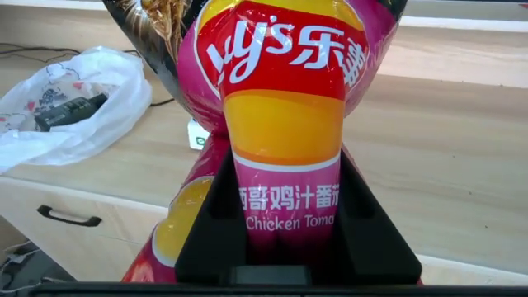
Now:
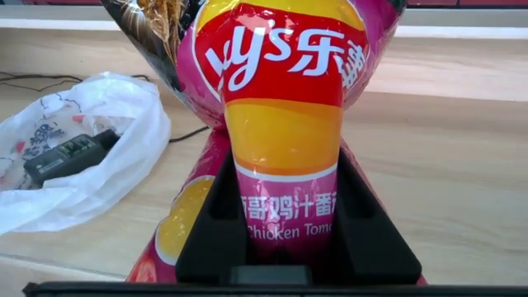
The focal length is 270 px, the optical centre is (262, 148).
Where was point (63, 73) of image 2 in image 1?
[66, 47]
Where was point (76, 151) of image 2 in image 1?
[75, 109]
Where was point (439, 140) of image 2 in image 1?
[370, 111]
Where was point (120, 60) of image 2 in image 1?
[115, 36]
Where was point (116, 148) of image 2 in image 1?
[104, 107]
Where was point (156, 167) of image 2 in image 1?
[138, 124]
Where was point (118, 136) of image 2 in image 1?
[107, 98]
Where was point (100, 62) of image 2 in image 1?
[97, 37]
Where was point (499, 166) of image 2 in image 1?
[411, 131]
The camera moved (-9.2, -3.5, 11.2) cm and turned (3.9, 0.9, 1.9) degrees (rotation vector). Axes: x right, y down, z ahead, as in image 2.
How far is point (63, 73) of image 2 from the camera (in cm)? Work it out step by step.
Same point in image 1: (66, 47)
Lens distortion: small
With the camera's turn undone = (66, 47) rotated by (-3.9, -0.9, -1.9) degrees = (61, 73)
Disparity in x = 61 − 63 = -2 px, too small to triangulate
Depth by eye ≈ 75.8 cm
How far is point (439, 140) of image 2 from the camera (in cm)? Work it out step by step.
Same point in image 1: (370, 111)
Lens distortion: small
With the camera's turn undone = (370, 111) rotated by (-3.9, -0.9, -1.9) degrees = (363, 126)
Disparity in x = 363 − 439 = -76 px
Pixels from centre = 363 − 262 = 101 px
Depth = (focal length × move right − pixels from centre × move ahead) ÷ disparity = (270 × (-9.2) − 101 × 11.2) ÷ (-76) = (-2484 − 1131.2) ÷ (-76) = -3615.2 ÷ (-76) = 47.6 cm
